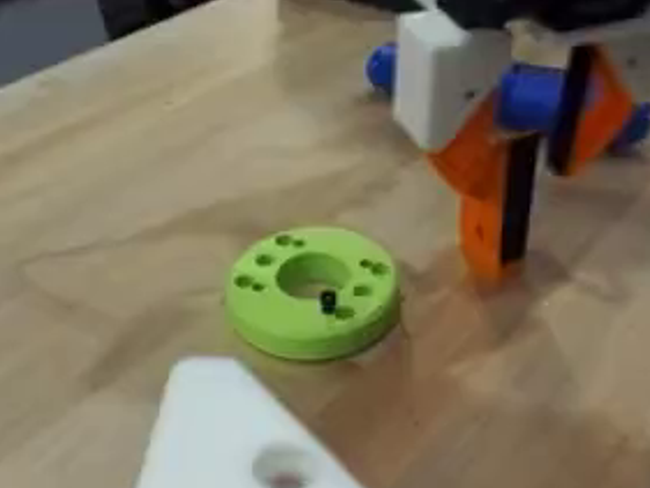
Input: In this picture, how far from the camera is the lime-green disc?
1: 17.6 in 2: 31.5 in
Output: 1: 17.6 in
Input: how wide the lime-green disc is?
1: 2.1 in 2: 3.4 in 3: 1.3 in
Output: 2: 3.4 in
